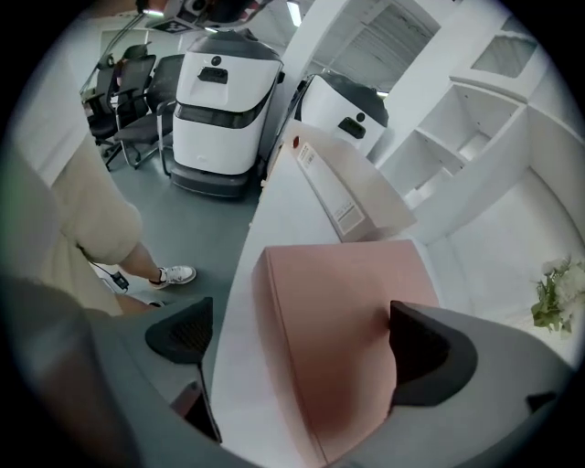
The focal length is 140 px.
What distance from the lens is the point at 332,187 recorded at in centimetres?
20.5

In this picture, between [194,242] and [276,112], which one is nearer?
[194,242]

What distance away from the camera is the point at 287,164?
0.257 meters

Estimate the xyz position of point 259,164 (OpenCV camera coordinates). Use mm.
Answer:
(-380, -756, 1379)

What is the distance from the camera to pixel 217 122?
597 millimetres

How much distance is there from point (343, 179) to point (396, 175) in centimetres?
48.4

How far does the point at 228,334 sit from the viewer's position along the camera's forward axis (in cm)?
8.9

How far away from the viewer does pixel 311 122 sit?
2.117ft

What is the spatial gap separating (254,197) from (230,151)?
48.5cm

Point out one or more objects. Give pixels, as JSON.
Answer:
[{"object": "pink box", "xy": [338, 329]}]

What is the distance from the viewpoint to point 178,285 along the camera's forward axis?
0.647 m

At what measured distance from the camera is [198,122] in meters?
0.565

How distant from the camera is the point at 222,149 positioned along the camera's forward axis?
73.9cm

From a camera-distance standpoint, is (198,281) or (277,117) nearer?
(198,281)

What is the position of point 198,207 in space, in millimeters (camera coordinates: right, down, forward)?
(-741, -208, 939)

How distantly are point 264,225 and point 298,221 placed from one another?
4.9 centimetres

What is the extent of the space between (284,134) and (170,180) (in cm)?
123.5
